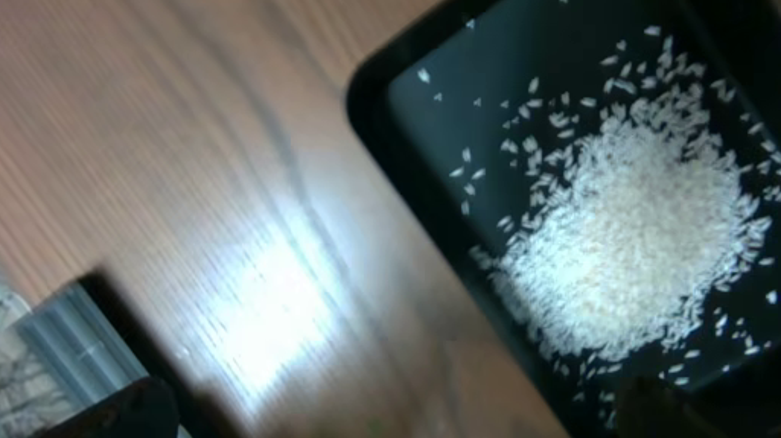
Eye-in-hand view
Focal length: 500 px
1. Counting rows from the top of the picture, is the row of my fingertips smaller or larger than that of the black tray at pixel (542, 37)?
Larger.
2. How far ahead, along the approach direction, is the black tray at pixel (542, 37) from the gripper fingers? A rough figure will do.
~21 cm.
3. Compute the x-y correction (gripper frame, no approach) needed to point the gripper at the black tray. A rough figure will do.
Right 8 cm, up 5 cm.
